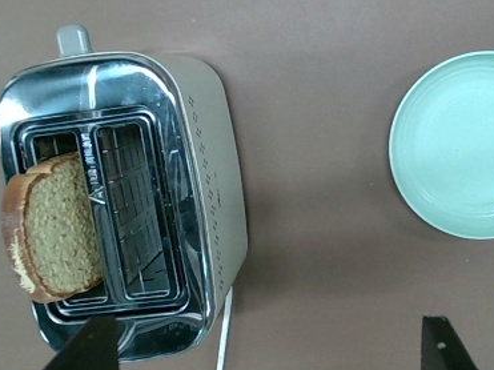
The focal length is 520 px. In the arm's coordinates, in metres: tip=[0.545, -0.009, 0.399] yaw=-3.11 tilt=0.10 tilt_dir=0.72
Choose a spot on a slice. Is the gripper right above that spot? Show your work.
Slice: at (47, 216)
Spot straight below the gripper: (322, 133)
Gap right in the image ≈ -0.196 m
Gap up in the image ≈ -0.028 m
Image right, in the arm's axes = (cos(yaw), sin(yaw)) = (cos(-3.11), sin(-3.11)) = (-1.000, -0.032)
Image up, in the arm's axes = (-sin(yaw), cos(yaw)) = (0.032, -1.000)
Move = gap right · image right + gap up · image up = -0.196 · (-1.000, -0.032) + (-0.028) · (0.032, -1.000) = (0.195, 0.034) m
Goal = tip + move = (0.545, -0.009) + (0.195, 0.034) = (0.740, 0.025) m
Distance to move = √(0.195² + 0.034²) = 0.198 m
Lined up (within 0.02 m)? 0.198 ≥ 0.02, so no
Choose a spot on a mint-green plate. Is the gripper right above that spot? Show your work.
Mint-green plate: at (484, 143)
Spot straight below the gripper: (322, 133)
Gap right in the image ≈ 0.174 m
Gap up in the image ≈ -0.011 m
Image right, in the arm's axes = (cos(yaw), sin(yaw)) = (cos(-3.11), sin(-3.11)) = (-1.000, -0.032)
Image up, in the arm's axes = (-sin(yaw), cos(yaw)) = (0.032, -1.000)
Move = gap right · image right + gap up · image up = 0.174 · (-1.000, -0.032) + (-0.011) · (0.032, -1.000) = (-0.174, 0.005) m
Goal = tip + move = (0.545, -0.009) + (-0.174, 0.005) = (0.371, -0.004) m
Distance to move = √((-0.174)² + 0.005²) = 0.174 m
Lined up (within 0.02 m)? 0.174 ≥ 0.02, so no
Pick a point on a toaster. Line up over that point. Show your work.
Toaster: at (147, 123)
Spot straight below the gripper: (322, 133)
Gap right in the image ≈ -0.125 m
Gap up in the image ≈ 0.037 m
Image right, in the arm's axes = (cos(yaw), sin(yaw)) = (cos(-3.11), sin(-3.11)) = (-1.000, -0.032)
Image up, in the arm's axes = (-sin(yaw), cos(yaw)) = (0.032, -1.000)
Move = gap right · image right + gap up · image up = -0.125 · (-1.000, -0.032) + 0.037 · (0.032, -1.000) = (0.126, -0.033) m
Goal = tip + move = (0.545, -0.009) + (0.126, -0.033) = (0.671, -0.042) m
Distance to move = √(0.126² + (-0.033)²) = 0.130 m
Lined up to begin with (within 0.02 m)? 0.130 ≥ 0.02, so no
